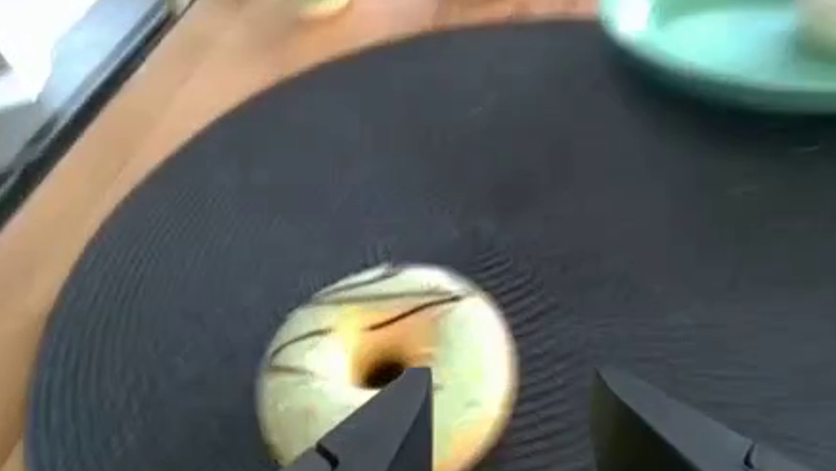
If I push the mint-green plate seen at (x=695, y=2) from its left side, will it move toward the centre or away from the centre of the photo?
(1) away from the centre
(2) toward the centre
1
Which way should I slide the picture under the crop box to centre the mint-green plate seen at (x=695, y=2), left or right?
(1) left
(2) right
1
